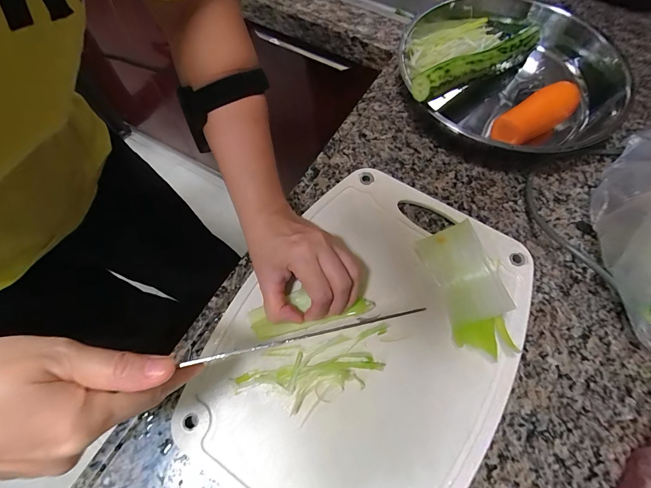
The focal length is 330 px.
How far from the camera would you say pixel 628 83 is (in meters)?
0.41

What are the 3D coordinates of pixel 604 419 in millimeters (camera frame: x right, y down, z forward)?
(248, 157, 298)

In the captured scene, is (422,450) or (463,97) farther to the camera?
(463,97)

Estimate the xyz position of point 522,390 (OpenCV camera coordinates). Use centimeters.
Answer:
(18.2, 13.6, 30.8)

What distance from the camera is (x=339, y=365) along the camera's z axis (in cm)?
30.5

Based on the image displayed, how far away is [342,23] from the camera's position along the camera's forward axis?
0.53 m

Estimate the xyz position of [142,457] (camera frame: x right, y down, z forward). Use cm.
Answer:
(-15.8, 18.5, 28.0)

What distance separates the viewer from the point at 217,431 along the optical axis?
11.10 inches

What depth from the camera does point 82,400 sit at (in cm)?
17.0

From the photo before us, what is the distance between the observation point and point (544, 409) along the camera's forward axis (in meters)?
0.30

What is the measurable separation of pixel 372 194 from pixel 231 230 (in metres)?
1.15

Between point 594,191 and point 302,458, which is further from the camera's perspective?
point 594,191

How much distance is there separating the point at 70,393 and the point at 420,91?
40.0 cm

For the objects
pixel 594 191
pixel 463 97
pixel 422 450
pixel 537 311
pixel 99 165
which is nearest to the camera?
pixel 422 450

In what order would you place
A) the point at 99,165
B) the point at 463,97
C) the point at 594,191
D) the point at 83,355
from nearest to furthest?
the point at 83,355 < the point at 594,191 < the point at 99,165 < the point at 463,97

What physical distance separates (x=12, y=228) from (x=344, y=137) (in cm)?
37.4

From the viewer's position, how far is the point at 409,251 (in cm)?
35.8

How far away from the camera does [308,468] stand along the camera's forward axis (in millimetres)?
276

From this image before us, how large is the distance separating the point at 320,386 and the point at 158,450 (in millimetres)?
150

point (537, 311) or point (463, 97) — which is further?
point (463, 97)

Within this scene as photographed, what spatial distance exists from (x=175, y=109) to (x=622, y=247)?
152.3 cm

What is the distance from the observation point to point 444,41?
47.5 centimetres
